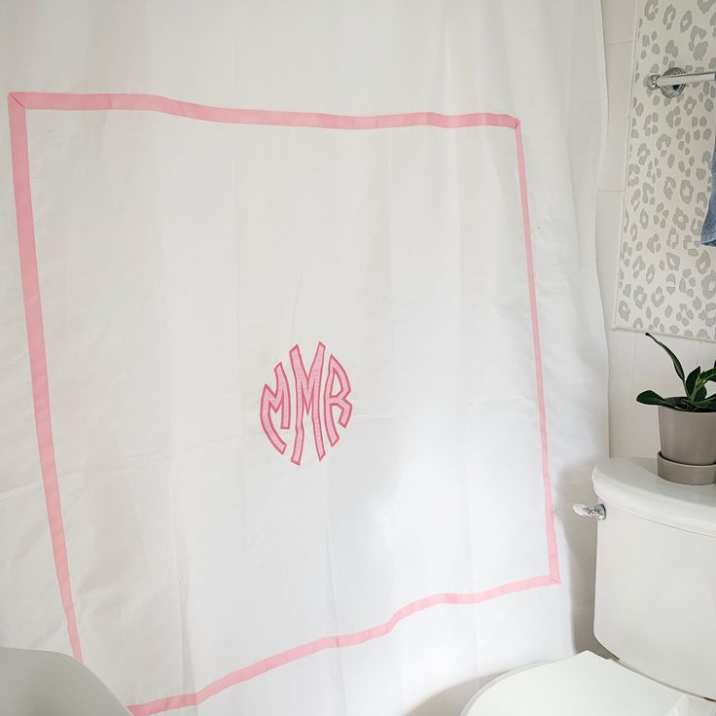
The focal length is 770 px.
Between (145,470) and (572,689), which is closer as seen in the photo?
(145,470)

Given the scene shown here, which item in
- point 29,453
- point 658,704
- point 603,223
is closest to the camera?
point 29,453

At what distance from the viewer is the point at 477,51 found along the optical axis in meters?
1.44

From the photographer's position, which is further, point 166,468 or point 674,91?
point 674,91

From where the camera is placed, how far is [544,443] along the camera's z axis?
5.33ft

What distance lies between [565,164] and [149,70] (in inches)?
34.2

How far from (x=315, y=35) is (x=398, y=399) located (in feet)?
2.13

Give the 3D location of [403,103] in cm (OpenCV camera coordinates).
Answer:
(8, -46, 138)

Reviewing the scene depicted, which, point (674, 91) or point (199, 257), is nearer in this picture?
point (199, 257)

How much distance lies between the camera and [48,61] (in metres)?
1.05

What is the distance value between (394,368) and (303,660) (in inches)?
21.7

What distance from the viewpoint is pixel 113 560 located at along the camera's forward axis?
116cm

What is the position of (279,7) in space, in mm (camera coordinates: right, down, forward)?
(-125, -561, 1230)

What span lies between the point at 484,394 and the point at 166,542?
27.1 inches

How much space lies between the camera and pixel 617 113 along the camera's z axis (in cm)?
163

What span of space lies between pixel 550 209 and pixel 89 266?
0.93 metres

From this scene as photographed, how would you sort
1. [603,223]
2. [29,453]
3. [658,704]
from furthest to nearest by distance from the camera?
[603,223], [658,704], [29,453]

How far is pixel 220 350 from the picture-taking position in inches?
48.6

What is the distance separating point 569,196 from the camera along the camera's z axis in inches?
63.0

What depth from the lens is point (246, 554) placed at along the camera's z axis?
1289mm

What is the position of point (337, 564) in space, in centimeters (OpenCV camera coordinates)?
(-4, 38, 140)

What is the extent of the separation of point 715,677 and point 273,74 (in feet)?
4.14

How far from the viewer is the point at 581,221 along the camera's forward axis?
1.65 metres
